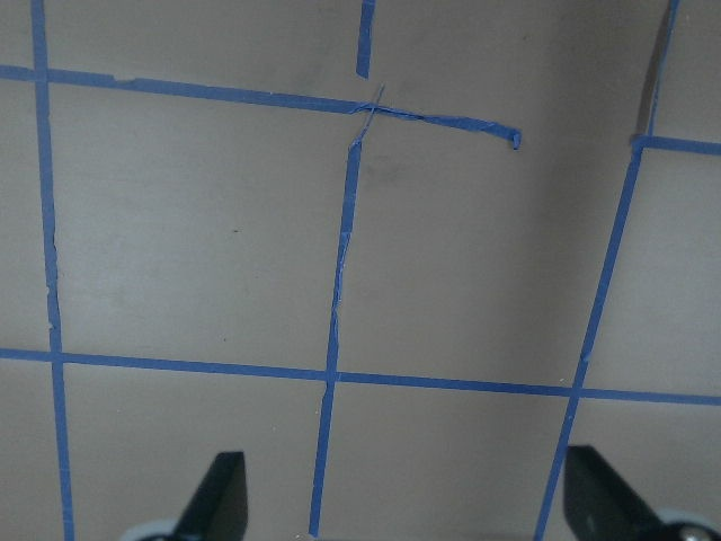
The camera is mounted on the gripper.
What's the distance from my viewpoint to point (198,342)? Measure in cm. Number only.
47.1
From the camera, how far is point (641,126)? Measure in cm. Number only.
43.7
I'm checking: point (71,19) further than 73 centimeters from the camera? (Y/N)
N
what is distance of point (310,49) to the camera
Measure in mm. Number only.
404
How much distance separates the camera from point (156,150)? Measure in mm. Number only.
419
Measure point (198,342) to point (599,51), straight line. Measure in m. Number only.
0.417
